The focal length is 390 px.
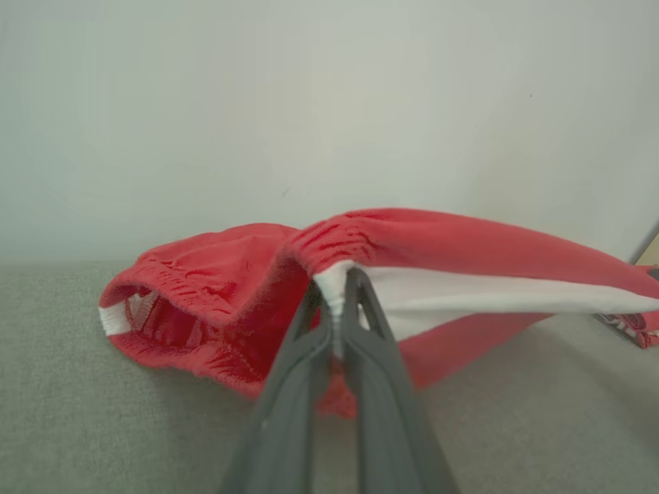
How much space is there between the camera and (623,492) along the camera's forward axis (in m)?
0.227

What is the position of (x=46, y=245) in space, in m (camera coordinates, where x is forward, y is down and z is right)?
(0.408, -0.002, -0.306)

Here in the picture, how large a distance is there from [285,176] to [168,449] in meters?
0.380

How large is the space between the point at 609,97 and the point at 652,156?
0.929 ft

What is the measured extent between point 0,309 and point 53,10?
26.1cm

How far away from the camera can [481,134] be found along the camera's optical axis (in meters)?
0.623

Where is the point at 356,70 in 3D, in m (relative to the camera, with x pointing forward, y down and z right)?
(0.476, -0.216, 0.033)

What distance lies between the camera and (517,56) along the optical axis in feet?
1.898

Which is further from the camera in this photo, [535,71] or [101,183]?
[535,71]

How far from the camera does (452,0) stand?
19.29 inches

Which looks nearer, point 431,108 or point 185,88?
point 185,88

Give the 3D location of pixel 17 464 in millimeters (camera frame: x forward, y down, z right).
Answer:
(149, 91, -130)

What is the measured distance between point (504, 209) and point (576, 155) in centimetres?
18.4

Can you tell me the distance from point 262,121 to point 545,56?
46.8 cm

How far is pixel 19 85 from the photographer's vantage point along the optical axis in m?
0.336

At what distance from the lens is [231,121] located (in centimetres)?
43.8

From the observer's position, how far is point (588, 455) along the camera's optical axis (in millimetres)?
248

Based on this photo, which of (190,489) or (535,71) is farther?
(535,71)

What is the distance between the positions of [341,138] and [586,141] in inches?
21.11

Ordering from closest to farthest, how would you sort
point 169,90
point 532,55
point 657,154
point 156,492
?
point 156,492
point 169,90
point 532,55
point 657,154

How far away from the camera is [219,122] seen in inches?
17.06

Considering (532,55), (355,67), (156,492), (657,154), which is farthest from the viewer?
(657,154)

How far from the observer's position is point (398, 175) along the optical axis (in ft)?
1.929
